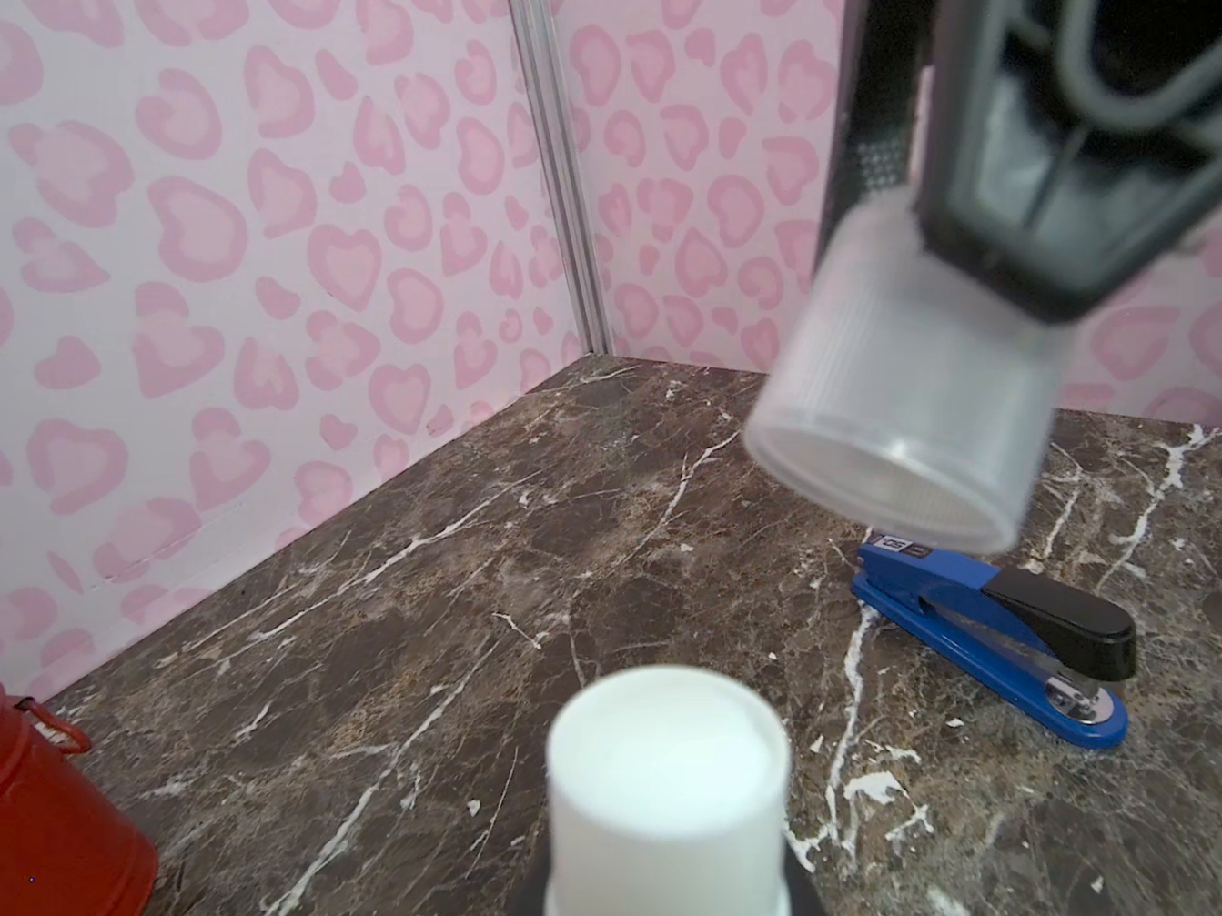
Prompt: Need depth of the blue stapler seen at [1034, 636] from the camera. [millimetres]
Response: 295 millimetres or so.

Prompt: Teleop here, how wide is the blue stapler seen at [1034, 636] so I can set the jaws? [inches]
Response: That'd be about 2.4 inches.

